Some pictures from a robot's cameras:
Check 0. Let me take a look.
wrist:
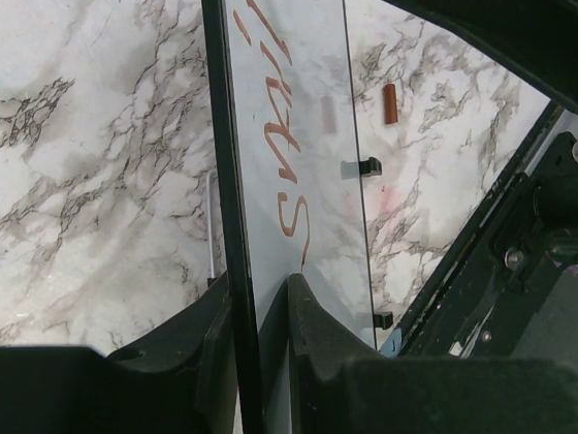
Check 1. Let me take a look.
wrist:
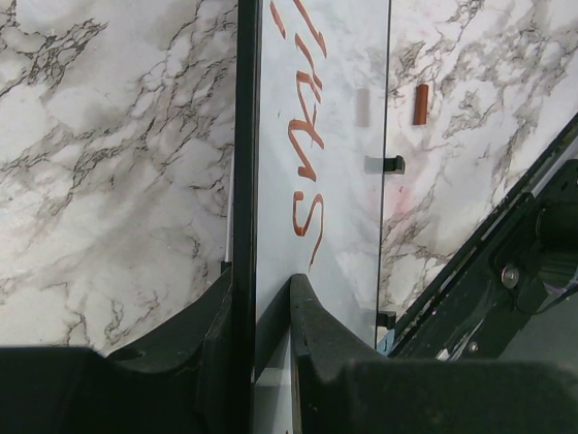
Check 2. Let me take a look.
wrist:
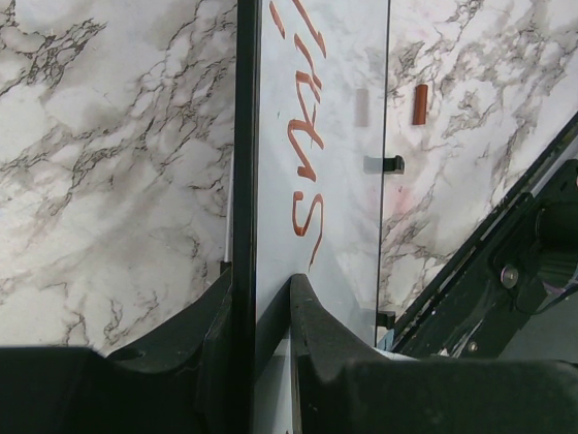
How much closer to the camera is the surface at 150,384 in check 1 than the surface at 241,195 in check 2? 6.4 centimetres.
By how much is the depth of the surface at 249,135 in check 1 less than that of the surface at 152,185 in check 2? 20.4 centimetres.
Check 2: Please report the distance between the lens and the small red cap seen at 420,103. 42.3 centimetres.
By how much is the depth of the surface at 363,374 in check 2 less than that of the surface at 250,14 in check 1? 7.2 centimetres.
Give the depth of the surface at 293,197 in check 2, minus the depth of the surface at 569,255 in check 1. -39.9 centimetres.
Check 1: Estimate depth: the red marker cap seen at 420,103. 42.3 centimetres.
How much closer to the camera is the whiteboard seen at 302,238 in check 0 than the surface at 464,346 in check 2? 29.8 centimetres.
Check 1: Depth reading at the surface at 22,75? 27.6 centimetres.
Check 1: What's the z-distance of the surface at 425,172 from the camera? 43.7 centimetres.
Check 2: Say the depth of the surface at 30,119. 27.8 centimetres.
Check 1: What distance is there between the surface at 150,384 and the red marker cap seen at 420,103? 42.8 centimetres.
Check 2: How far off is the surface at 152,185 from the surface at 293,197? 20.4 centimetres.
